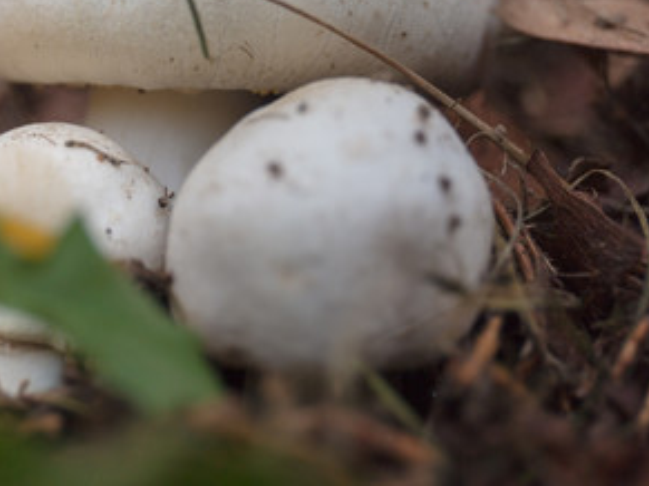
estimated depth of the mushroom stem seen at (166, 125) = 240 mm.
line length the small stick seen at (306, 16) to the mushroom stem seen at (166, 125) = 37 mm.
